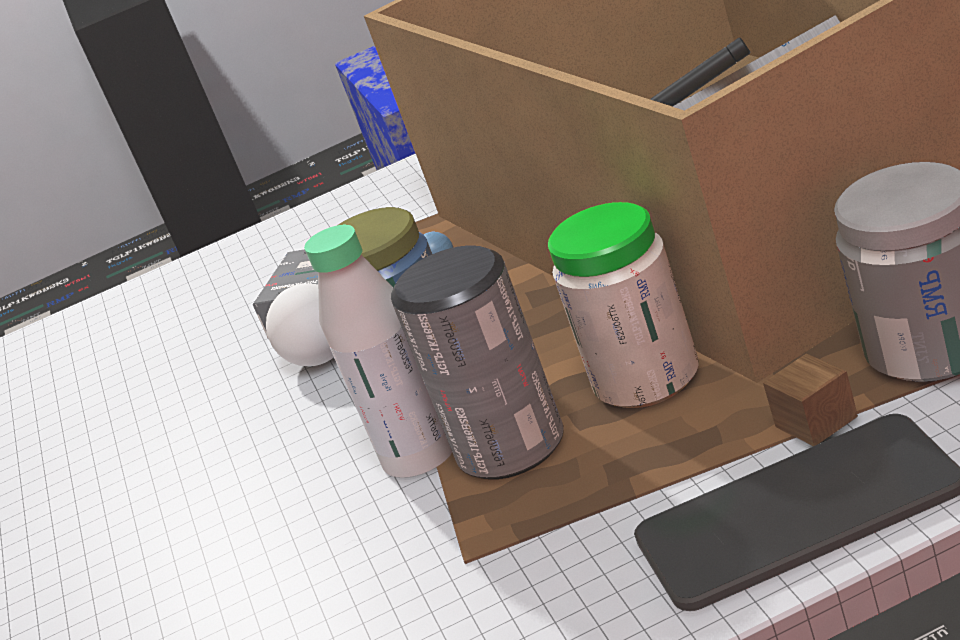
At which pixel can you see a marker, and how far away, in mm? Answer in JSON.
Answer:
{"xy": [703, 73], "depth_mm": 1084}

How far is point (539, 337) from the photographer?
1055 mm

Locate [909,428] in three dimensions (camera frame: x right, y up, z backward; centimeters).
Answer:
(22.2, -5.6, -84.1)

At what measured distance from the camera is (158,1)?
317.4 centimetres

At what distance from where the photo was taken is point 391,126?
2.888 m

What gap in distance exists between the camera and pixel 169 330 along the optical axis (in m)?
1.250

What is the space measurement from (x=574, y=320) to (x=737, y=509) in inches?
6.25

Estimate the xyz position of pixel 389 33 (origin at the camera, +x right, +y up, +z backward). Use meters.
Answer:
(-0.064, 0.203, -1.157)

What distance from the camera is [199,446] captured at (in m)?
1.081

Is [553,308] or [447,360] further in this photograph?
[553,308]

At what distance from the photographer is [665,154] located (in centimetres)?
88.7

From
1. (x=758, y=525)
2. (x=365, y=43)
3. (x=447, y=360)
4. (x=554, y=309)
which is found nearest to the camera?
(x=758, y=525)

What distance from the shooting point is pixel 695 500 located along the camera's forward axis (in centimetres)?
84.7

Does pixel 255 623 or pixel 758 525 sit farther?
pixel 255 623

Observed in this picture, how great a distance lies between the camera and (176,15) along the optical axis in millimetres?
3703

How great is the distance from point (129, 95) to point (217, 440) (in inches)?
89.36

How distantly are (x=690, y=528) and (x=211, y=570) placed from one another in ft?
0.963

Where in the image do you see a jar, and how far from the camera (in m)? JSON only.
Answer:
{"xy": [904, 268], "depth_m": 0.840}

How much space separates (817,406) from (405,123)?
47.6 centimetres
